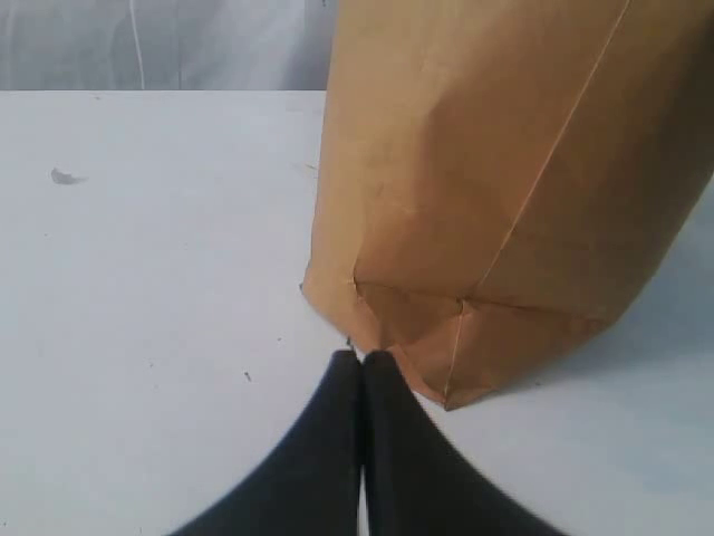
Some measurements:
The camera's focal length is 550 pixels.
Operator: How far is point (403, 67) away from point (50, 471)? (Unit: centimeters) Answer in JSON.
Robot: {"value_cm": 24.6}
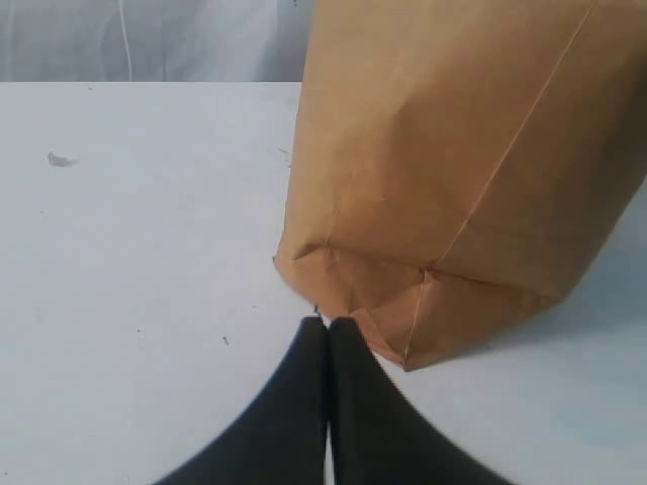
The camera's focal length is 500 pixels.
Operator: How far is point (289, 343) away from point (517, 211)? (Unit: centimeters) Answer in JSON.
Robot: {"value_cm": 16.1}
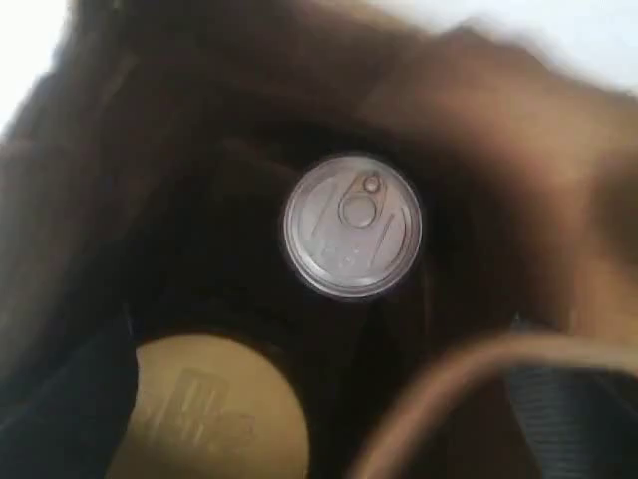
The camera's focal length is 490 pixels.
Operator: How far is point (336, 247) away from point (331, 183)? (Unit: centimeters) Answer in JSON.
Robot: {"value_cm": 3.2}
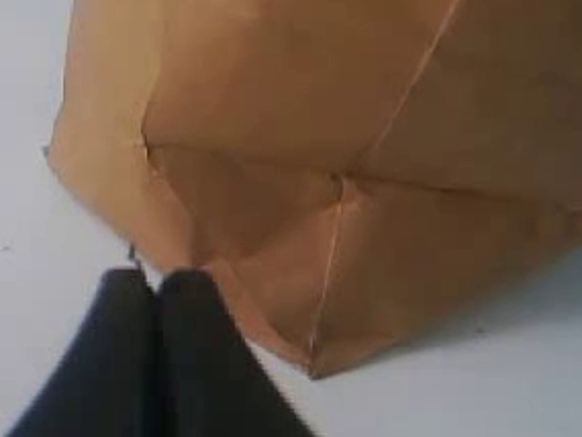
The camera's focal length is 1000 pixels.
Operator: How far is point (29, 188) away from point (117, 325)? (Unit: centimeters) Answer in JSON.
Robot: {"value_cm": 28.1}
